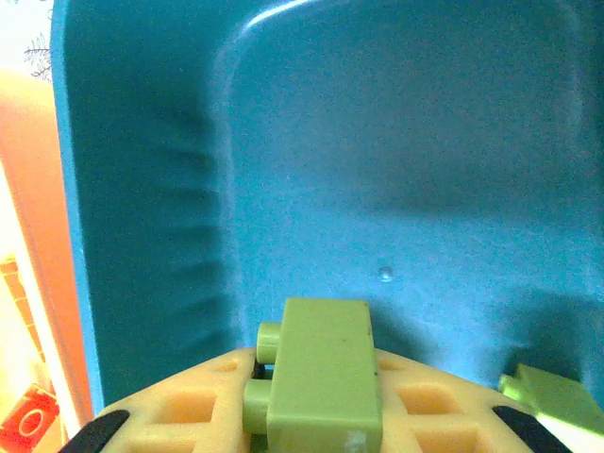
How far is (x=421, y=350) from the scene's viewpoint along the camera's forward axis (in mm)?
137

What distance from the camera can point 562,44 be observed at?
0.11 m

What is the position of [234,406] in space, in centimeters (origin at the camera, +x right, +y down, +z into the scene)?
(-1.2, 3.1, 6.3)

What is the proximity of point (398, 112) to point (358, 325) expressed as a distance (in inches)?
3.33

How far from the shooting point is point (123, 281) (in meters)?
0.12

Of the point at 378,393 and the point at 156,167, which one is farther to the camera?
the point at 156,167

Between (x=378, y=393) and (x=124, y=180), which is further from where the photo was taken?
(x=124, y=180)

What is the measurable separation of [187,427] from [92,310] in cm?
7.3

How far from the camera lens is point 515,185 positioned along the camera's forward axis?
120 mm

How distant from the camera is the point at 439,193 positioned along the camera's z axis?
0.425 feet

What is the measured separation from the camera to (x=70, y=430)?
12.1cm

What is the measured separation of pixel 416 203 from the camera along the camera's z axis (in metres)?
0.13

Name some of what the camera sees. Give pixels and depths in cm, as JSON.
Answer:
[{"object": "light green lego", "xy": [326, 377], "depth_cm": 6.6}]

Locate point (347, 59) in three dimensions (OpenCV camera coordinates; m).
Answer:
(0.016, -0.062, 0.137)

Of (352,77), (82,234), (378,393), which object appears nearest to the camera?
(378,393)

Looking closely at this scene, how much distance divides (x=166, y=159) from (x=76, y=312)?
0.07 m

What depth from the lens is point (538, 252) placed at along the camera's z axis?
0.12 m

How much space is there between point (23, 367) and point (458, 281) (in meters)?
0.26
